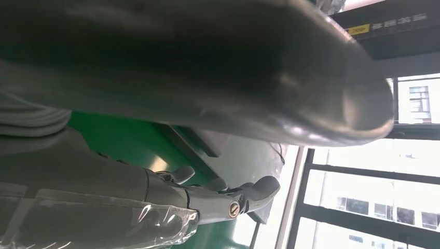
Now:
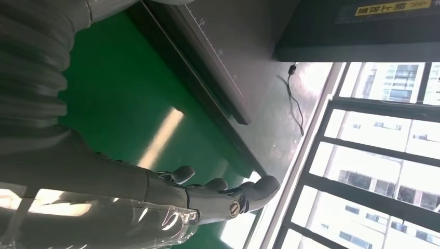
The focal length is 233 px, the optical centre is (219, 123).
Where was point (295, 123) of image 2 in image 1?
[274, 151]
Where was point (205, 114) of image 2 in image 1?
[175, 151]
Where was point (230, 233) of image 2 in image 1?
out of view
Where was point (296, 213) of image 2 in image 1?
[297, 247]
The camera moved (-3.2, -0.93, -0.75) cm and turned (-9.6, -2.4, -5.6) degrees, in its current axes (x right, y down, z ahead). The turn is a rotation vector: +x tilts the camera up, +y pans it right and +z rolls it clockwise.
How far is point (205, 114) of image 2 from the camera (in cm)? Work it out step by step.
In image 1: (175, 151)
Lens distortion: small
Corrected for the turn = (175, 151) rotated by (9.6, 2.4, 5.6) degrees = (185, 108)
Shift in x = 185 - 205 = -20 px
Pixels from centre = 185 - 219 = -34 px
Depth = (focal length × move right - pixels from centre × move ahead) / shift = (233 × (-3.2) - (-34) × (-0.75)) / (-20) = (-745.6 - 25.5) / (-20) = -771.1 / (-20) = 38.6 cm
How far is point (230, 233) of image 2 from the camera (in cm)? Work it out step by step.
In image 1: out of view, so can't triangulate
Depth by eye ≈ 50.7 cm
